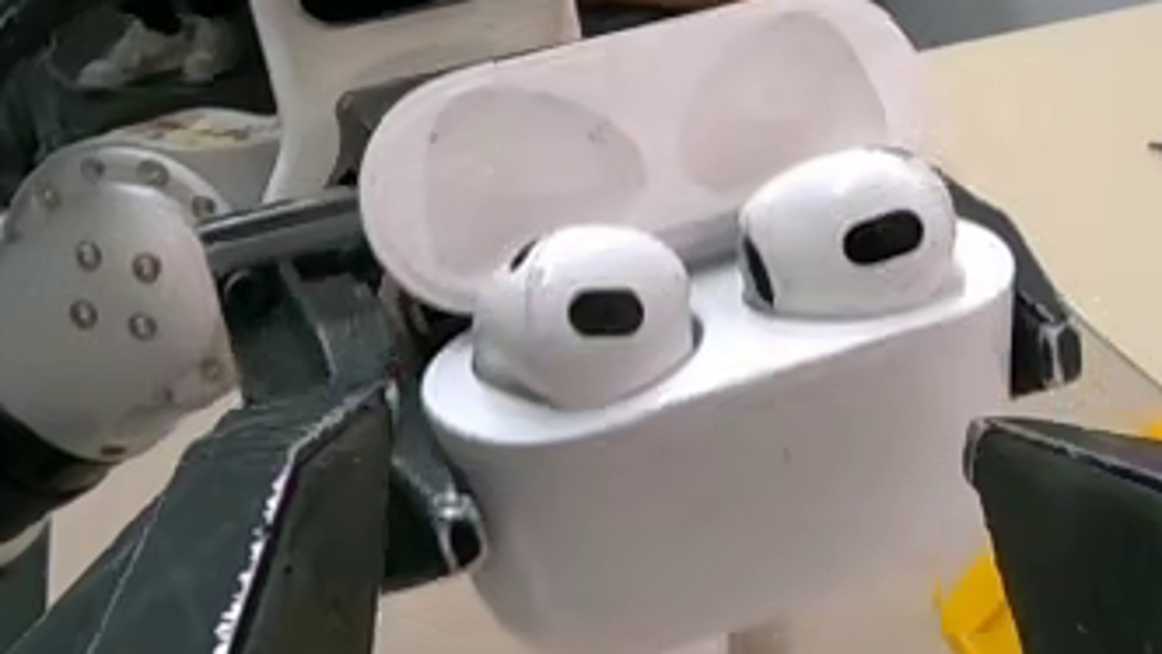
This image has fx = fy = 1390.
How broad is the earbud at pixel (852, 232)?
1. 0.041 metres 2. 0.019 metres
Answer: 2
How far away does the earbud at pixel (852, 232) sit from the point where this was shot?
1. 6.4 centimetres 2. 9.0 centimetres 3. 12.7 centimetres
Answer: 3
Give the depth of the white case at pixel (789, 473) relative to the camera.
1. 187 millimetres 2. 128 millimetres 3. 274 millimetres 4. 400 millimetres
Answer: 2
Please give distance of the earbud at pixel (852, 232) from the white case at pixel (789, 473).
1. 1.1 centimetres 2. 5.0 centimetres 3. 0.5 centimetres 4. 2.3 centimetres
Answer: 4
